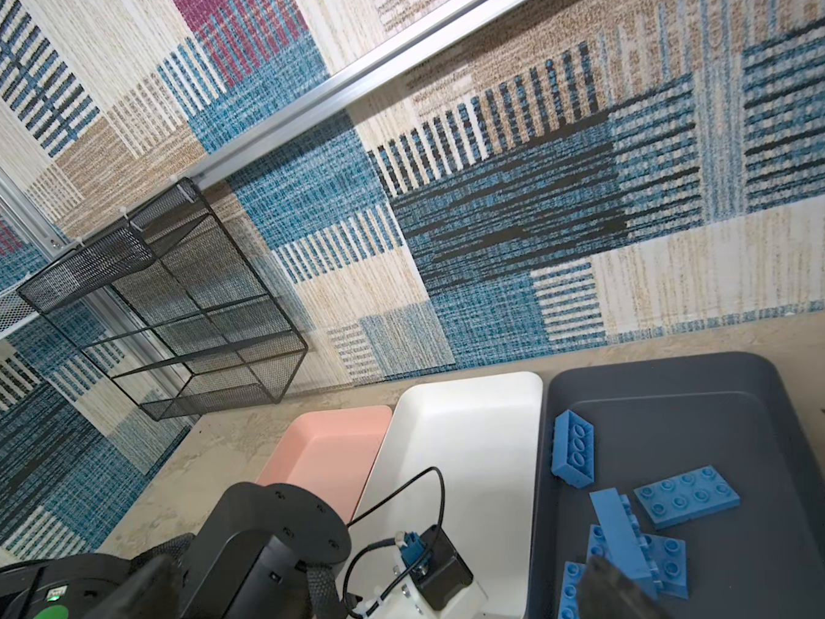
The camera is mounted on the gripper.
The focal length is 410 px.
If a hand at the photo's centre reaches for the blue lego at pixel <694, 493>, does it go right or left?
Right.
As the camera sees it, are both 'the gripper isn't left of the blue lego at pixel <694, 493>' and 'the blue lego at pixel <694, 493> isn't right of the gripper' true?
No.
